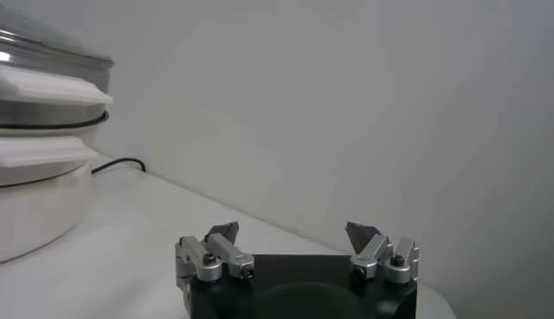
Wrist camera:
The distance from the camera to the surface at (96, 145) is 65.1 centimetres.
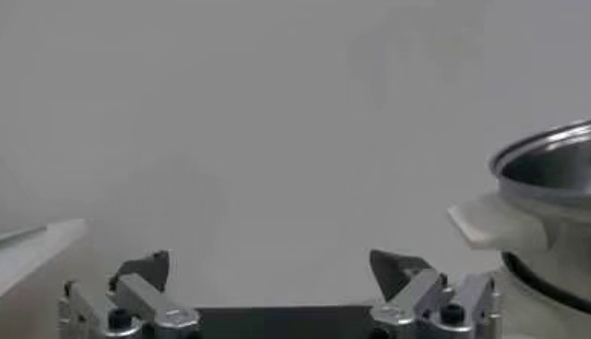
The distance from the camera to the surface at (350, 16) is 64.9 centimetres.
